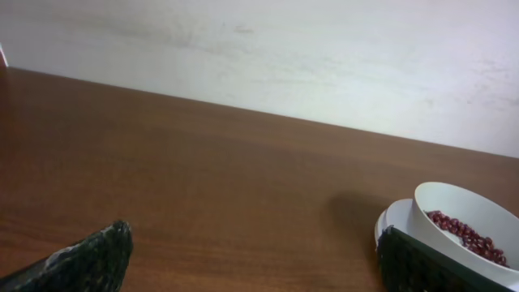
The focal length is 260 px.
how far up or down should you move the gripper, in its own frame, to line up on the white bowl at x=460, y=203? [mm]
133 mm down.

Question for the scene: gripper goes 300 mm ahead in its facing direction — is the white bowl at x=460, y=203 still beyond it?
No.

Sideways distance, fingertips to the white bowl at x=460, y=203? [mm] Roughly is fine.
248 mm right.

